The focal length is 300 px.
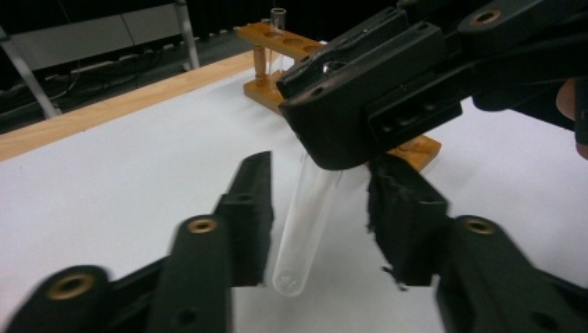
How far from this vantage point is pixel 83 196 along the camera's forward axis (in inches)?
10.56

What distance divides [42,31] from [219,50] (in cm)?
103.2

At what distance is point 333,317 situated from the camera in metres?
0.19

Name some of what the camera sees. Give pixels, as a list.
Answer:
- clear glass test tube [303,229]

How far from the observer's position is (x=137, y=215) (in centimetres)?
25.3

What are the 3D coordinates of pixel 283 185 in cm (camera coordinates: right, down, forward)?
(-0.9, 1.7, 27.9)

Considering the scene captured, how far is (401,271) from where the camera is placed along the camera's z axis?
78 mm

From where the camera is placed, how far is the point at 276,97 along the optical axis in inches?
14.36

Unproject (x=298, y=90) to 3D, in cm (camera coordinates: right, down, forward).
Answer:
(0.2, -2.3, 9.0)

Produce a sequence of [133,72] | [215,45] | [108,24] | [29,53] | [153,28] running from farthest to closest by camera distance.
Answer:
[215,45] > [133,72] > [153,28] > [108,24] > [29,53]

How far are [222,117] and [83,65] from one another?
1.91m

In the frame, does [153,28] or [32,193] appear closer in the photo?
[32,193]

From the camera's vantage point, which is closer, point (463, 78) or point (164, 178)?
point (463, 78)

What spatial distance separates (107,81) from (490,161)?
6.485 feet

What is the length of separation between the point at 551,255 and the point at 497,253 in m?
0.23

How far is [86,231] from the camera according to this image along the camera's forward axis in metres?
0.24

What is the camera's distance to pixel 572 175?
0.29m

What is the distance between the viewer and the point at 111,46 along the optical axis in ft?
4.82
